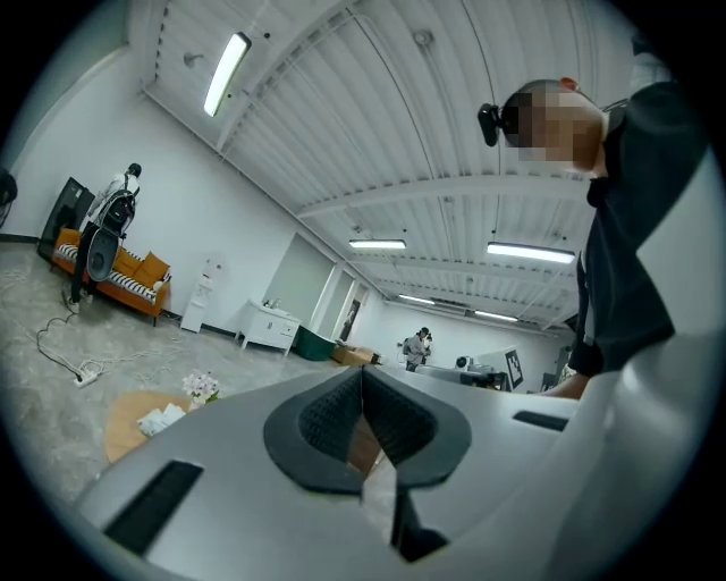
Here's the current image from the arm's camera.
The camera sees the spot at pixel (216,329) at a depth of 96.5 inches.
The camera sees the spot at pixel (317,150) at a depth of 72.9 inches.
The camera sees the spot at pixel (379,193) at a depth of 83.9 inches.
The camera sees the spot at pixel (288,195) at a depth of 119.4 inches.
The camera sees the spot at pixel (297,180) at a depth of 99.8 inches.
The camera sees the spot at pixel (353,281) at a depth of 210.2 inches.
